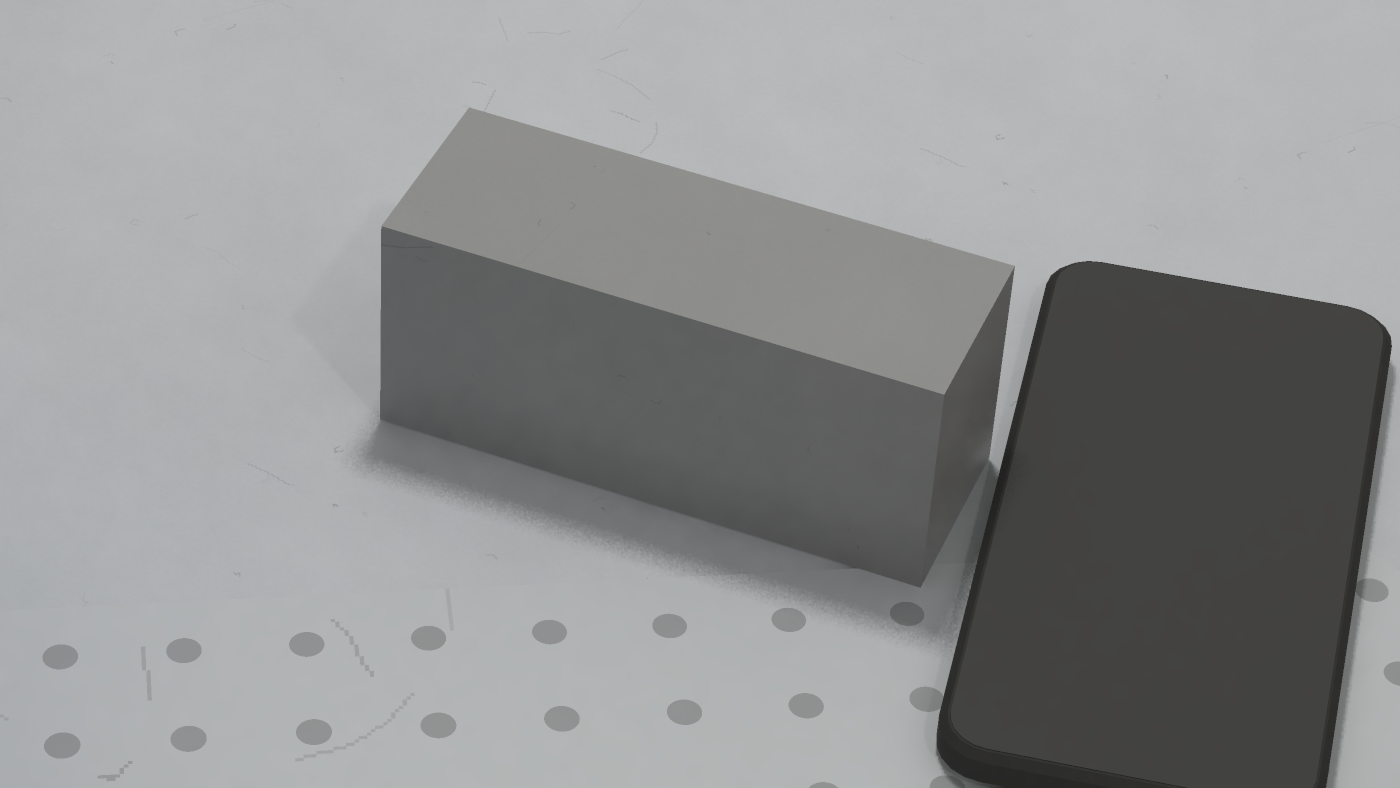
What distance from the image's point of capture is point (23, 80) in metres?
0.908

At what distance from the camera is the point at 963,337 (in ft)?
2.577

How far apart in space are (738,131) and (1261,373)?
132mm

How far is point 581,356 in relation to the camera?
0.802 metres

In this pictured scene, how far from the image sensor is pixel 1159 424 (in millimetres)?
832

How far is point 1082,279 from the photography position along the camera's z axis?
86.4 centimetres

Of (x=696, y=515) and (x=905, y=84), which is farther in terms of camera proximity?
(x=905, y=84)

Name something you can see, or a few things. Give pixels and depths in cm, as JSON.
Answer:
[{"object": "phone", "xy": [1170, 540], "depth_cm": 80.7}]

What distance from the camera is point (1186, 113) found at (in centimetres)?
92.2

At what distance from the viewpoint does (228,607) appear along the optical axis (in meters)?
0.791

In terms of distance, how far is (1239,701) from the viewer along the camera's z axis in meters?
0.776

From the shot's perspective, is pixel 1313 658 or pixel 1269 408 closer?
pixel 1313 658

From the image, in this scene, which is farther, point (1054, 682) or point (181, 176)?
point (181, 176)

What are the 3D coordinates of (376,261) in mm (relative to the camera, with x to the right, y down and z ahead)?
(-66, -27, 870)

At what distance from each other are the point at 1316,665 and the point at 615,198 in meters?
0.158

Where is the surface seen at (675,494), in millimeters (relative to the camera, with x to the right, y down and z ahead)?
(-5, 19, 815)

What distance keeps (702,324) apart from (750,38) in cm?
16.2
